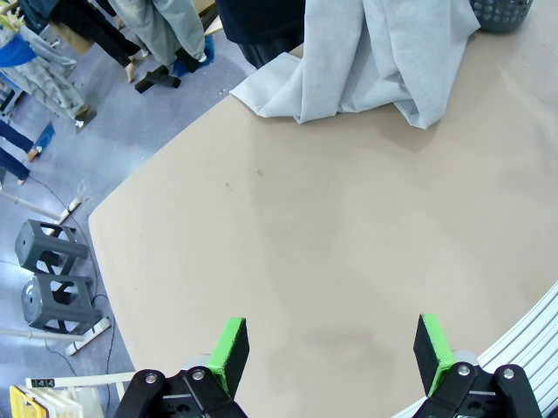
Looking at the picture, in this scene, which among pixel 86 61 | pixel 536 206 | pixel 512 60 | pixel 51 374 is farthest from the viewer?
pixel 86 61

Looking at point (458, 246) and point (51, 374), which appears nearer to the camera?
point (458, 246)

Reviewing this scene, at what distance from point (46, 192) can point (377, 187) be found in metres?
2.565

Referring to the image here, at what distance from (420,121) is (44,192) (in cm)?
265.7

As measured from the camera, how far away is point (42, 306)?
1177 millimetres

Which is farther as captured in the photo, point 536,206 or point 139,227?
point 139,227

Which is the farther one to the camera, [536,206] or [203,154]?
[203,154]

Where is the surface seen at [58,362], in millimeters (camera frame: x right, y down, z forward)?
(-1480, 1009, 1594)

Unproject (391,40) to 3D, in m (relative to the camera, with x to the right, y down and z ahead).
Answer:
(0.137, -0.209, 0.325)

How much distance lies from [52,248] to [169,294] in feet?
4.832

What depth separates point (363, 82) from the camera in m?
0.423

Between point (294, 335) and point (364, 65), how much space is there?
0.389 m

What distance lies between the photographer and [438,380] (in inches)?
3.29

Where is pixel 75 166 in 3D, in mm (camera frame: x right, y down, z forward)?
(-1491, -345, 1979)

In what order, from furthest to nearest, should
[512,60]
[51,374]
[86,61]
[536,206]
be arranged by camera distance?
1. [86,61]
2. [51,374]
3. [512,60]
4. [536,206]

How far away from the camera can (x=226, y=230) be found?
0.477 metres

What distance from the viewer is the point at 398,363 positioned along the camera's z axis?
34.7 centimetres

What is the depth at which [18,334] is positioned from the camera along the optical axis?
1035mm

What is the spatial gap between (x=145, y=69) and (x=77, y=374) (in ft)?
7.039

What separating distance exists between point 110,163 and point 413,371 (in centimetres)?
203.5

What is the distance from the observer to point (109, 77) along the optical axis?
85.66 inches

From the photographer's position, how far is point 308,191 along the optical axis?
0.451 meters

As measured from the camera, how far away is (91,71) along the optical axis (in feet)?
7.687
